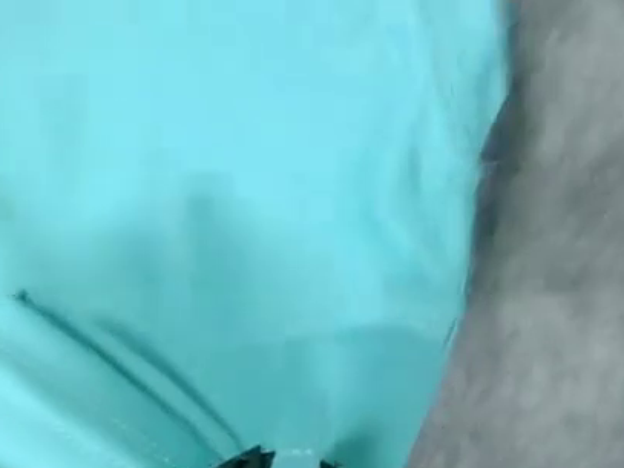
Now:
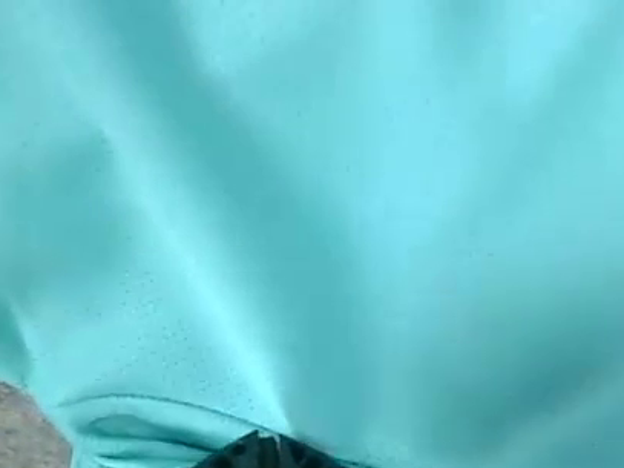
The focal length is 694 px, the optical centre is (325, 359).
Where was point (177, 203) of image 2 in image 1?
out of view
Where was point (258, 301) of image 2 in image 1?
[36, 319]
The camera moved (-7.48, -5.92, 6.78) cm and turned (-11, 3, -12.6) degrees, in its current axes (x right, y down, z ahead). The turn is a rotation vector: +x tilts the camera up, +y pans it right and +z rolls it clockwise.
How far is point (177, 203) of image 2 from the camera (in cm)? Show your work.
In image 1: out of view, so can't triangulate
Estimated depth ~ 12.0 cm
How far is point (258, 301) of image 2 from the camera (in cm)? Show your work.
In image 1: (36, 319)
Lens distortion: small
Without the rotation = (36, 319) rotated by (11, -3, 12.6) degrees = (12, 109)
Parallax in x = 12 - 258 = -246 px
Pixels from centre = 12 - 325 = -313 px
Depth = (focal length * move right - pixels from centre * move ahead) / parallax = (694 * (-7.48) - (-313) * 6.78) / (-246) = (-5191.12 - (-2122.14)) / (-246) = -3068.98 / (-246) = 12.5 cm
